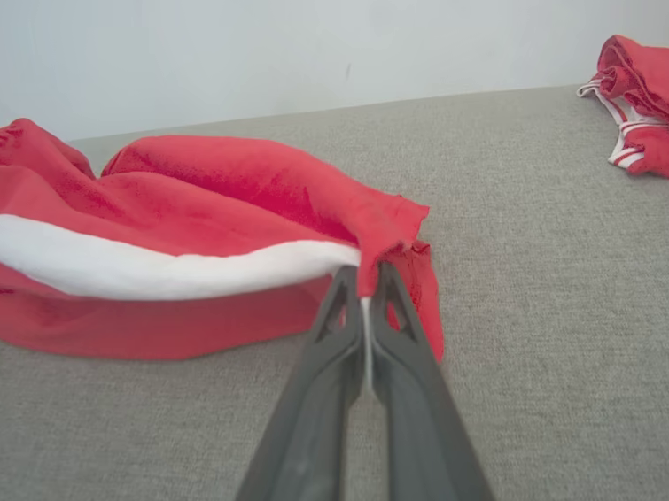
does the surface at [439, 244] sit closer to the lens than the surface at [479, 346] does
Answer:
no
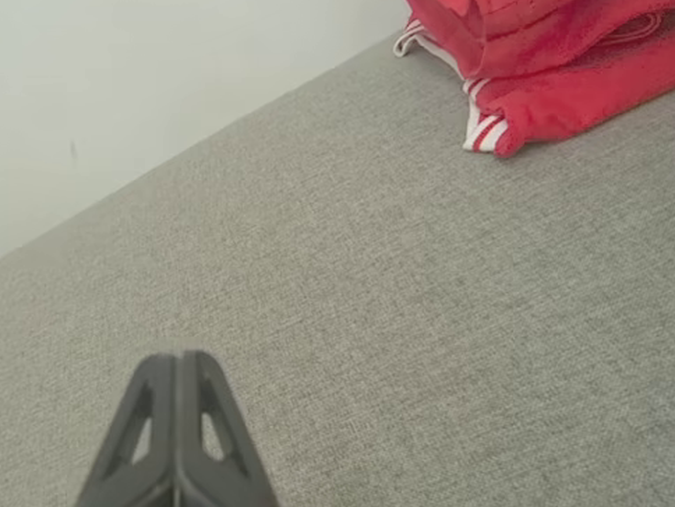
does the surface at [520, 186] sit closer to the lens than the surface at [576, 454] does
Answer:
no
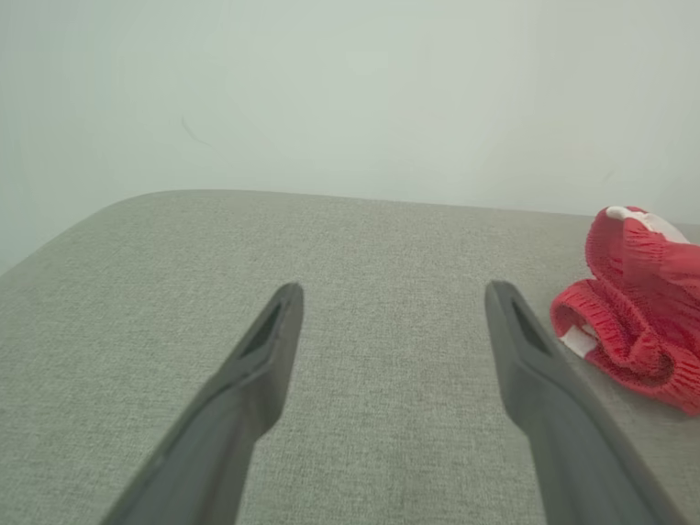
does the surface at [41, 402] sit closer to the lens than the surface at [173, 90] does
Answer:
yes
